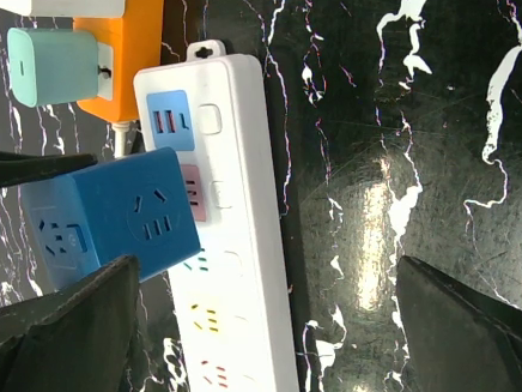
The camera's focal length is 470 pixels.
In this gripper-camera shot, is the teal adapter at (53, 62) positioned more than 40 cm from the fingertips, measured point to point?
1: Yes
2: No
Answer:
2
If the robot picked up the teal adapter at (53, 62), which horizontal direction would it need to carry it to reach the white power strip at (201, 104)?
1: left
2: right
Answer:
2
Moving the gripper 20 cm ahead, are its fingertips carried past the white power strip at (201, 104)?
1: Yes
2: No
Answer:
1
